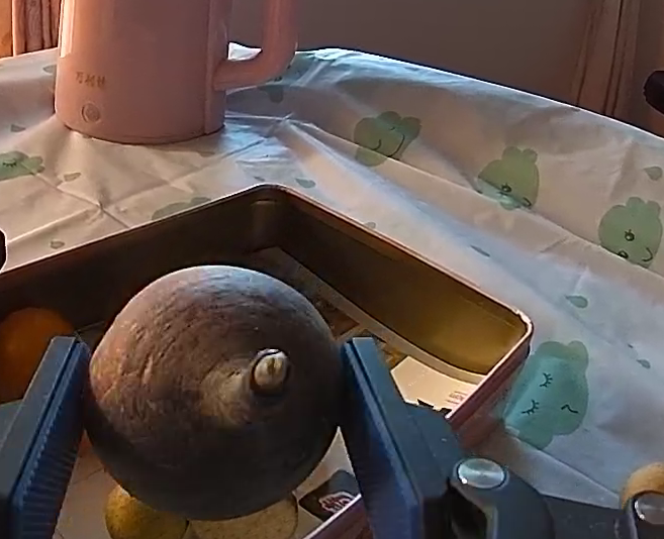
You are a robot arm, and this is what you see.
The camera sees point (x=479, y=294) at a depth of 0.24 m.
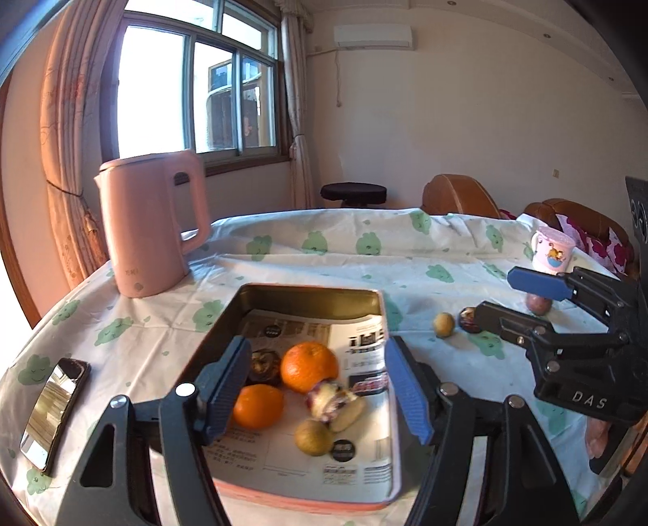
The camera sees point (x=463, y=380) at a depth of 0.19 m.
